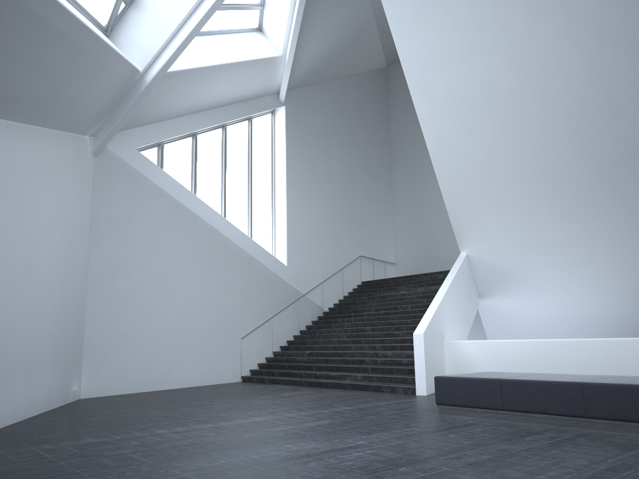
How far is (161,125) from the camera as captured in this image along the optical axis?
1501cm

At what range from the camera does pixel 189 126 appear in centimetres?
1589

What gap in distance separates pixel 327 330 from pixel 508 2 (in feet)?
36.9

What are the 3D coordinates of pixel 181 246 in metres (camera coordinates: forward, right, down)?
(15.10, -3.77, 0.20)

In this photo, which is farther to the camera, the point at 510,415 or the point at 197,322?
the point at 197,322

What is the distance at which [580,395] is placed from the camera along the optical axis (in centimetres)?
696

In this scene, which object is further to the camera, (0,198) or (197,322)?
(197,322)

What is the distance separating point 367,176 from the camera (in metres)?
24.8

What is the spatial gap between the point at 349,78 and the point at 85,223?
1529cm

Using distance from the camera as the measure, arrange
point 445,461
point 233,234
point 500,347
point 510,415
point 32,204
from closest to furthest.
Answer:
point 445,461
point 510,415
point 32,204
point 500,347
point 233,234

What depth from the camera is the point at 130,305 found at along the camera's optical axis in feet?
44.3

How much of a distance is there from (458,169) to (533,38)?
4.47 meters

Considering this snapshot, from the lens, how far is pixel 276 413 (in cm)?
895

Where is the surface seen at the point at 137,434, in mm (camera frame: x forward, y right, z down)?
(7183, -2361, 2531)

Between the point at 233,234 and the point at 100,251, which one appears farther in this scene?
the point at 233,234

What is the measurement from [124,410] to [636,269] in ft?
38.5

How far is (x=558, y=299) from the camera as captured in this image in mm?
15899

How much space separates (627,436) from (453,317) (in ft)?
26.7

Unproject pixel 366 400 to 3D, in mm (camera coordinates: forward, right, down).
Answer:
(10608, 903, 3092)

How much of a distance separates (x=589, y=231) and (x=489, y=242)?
10.3ft

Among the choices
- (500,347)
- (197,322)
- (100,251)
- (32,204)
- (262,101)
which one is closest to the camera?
(32,204)

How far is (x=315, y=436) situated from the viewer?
673 centimetres

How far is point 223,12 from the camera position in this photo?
14.7m
